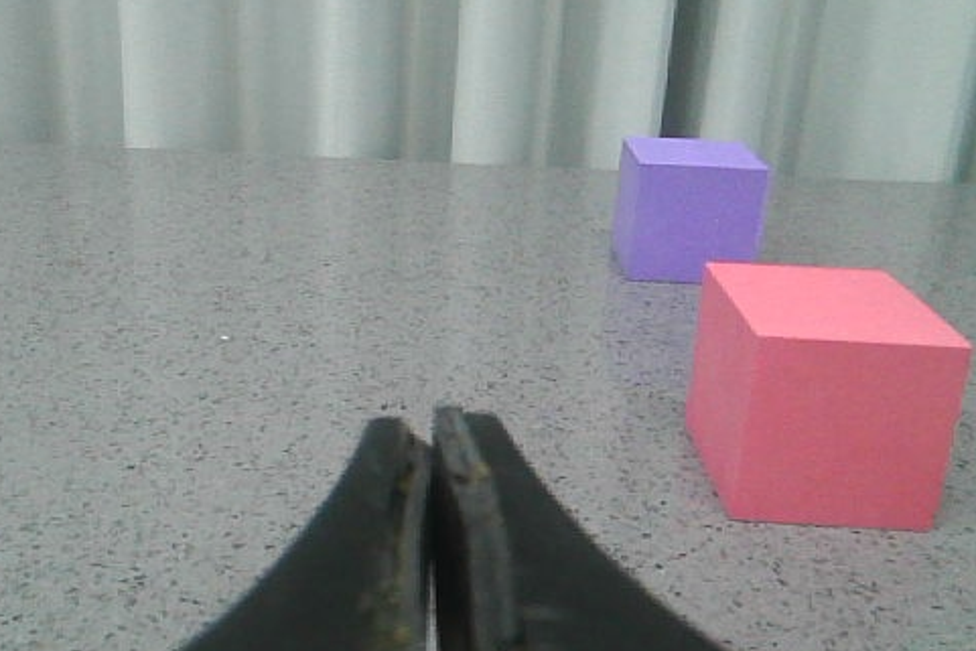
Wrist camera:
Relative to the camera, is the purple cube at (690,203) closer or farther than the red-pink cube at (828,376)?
farther
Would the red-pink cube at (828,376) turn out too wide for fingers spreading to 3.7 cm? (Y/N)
Y
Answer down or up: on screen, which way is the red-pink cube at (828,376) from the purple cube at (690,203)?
down
